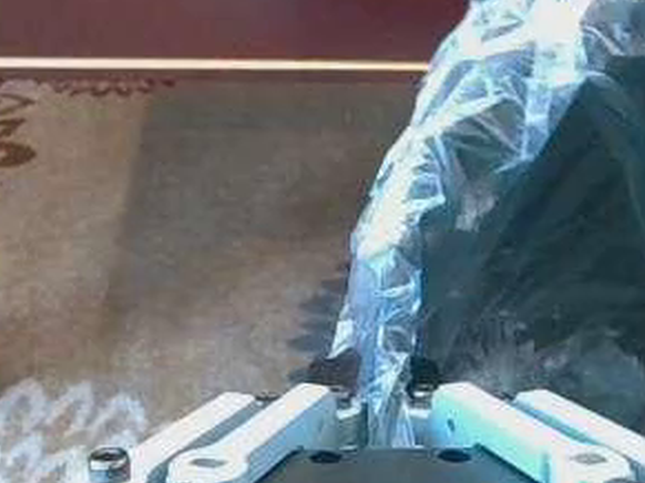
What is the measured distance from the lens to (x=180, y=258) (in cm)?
89.4

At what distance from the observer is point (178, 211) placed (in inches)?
37.50

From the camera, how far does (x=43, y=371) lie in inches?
30.35

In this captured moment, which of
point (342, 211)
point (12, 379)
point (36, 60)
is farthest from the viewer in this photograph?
point (342, 211)

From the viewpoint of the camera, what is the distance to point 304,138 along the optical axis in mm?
1051

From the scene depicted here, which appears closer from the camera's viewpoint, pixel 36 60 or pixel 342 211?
pixel 36 60

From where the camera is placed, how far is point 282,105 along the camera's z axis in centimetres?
110.7

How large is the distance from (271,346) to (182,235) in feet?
0.606

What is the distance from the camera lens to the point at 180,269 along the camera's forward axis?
87.9 centimetres

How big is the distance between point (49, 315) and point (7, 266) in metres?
0.088

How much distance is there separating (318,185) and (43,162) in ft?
1.064

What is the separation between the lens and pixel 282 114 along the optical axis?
1094 millimetres

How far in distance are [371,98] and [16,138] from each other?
0.445 meters

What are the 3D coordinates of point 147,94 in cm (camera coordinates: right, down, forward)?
(-22.7, -19.2, 112.2)

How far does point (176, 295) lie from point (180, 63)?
1.204 ft

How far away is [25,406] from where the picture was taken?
2.435ft

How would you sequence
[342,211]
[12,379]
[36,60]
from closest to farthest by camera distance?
[36,60]
[12,379]
[342,211]

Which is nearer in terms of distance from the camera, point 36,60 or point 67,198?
point 36,60

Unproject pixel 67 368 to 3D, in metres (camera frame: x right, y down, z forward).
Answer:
(-0.223, 0.111, 0.774)

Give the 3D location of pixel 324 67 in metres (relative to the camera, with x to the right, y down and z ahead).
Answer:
(0.001, -0.107, 0.528)

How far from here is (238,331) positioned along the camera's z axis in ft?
2.675

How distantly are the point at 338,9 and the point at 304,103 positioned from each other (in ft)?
2.029
